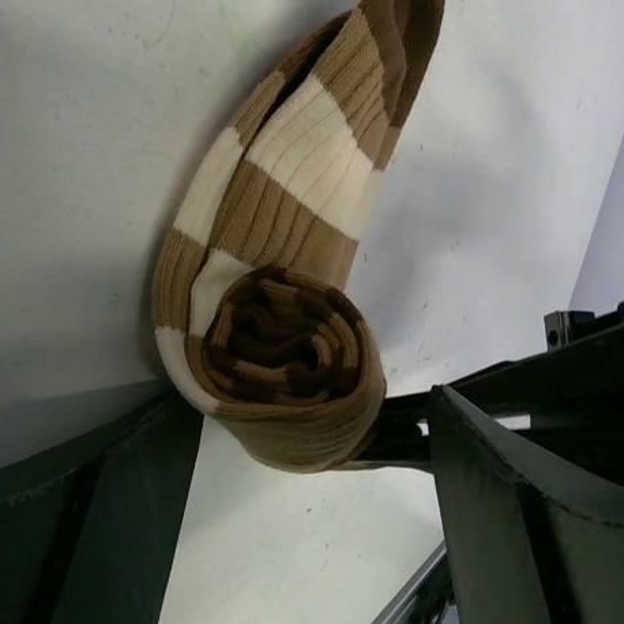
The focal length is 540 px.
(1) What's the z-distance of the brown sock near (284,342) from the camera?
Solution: 5.4 inches
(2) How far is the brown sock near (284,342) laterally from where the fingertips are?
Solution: left by 0.3 inches
